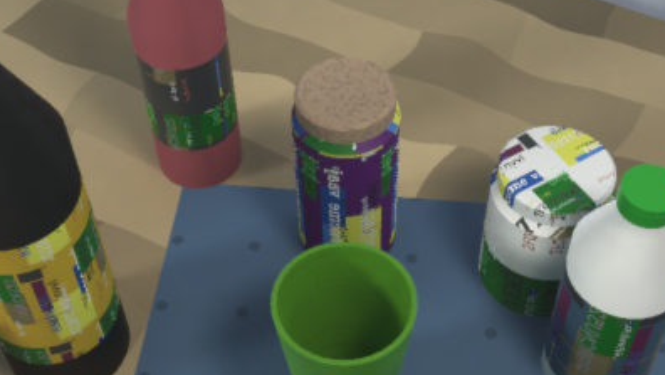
**Compute the depth of the cup at pixel (345, 323) in camera coordinates. (Unit: centimeters)**
About 62 cm from the camera.

**Based on this photo, what's the distance between the point at (333, 221) and the bottle at pixel (618, 293), in centimeters?**
My estimate is 18 cm.

**Tell me the distance from the camera to the bottle at pixel (618, 293). (Unit: centimeters)**
It's roughly 54 cm from the lens.

